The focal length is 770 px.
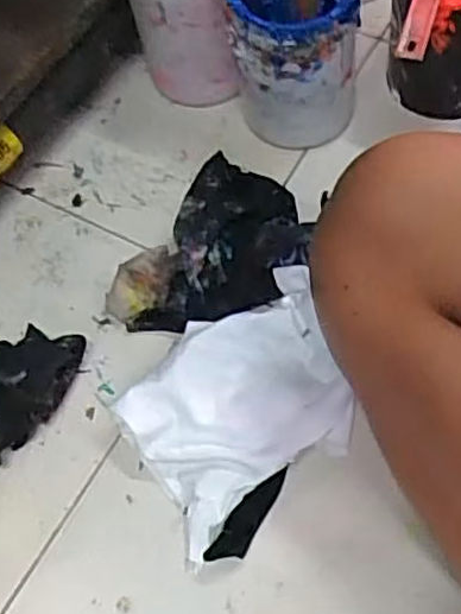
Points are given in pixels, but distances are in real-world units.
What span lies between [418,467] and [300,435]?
0.134 m

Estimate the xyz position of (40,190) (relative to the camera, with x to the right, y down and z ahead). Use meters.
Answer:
(-0.167, -0.103, 0.712)

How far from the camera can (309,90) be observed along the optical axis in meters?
0.627

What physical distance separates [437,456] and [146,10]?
44.6cm

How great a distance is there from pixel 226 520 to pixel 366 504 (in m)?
0.101

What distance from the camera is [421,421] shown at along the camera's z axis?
403 mm

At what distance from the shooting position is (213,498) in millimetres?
536

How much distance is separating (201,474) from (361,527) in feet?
0.394

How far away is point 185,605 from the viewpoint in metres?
0.520

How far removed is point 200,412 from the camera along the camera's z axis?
0.554m

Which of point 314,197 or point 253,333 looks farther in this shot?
point 314,197

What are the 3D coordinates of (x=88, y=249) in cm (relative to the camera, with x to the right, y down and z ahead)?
(-11.9, -4.7, 67.1)

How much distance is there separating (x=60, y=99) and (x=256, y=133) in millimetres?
174

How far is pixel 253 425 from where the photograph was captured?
548mm

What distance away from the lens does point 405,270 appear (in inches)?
15.56

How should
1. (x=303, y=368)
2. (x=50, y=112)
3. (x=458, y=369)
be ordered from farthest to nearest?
(x=50, y=112) → (x=303, y=368) → (x=458, y=369)

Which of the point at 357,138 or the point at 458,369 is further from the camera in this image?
the point at 357,138

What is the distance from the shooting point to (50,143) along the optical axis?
0.722 meters

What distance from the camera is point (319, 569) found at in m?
0.521

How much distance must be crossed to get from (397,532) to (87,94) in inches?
18.81

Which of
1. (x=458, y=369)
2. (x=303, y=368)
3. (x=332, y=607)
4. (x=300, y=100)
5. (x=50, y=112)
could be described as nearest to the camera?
(x=458, y=369)

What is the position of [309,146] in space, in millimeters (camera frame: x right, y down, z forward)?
(73, -143, 696)

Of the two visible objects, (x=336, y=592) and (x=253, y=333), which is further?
(x=253, y=333)
